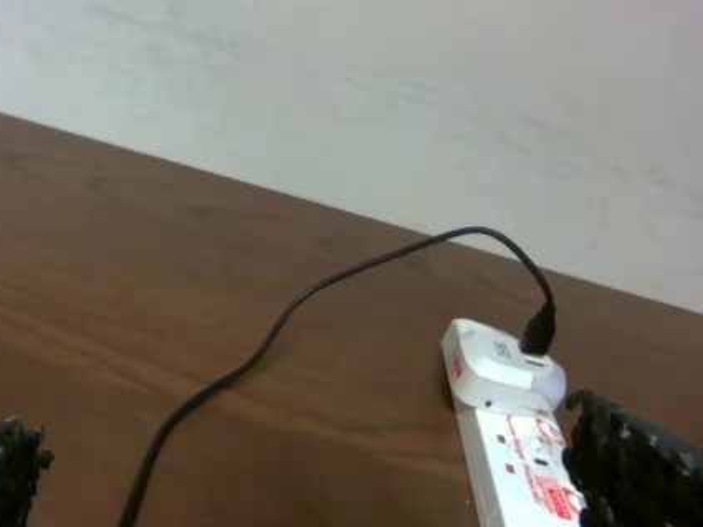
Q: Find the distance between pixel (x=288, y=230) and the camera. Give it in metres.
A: 0.509 metres
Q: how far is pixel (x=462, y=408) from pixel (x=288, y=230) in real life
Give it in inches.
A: 9.3 inches
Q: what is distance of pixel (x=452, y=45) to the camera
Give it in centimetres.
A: 54.2 centimetres
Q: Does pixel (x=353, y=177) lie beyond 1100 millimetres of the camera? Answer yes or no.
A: no
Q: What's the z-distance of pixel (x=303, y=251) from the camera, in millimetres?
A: 483 millimetres
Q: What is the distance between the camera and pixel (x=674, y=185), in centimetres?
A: 60.0 centimetres
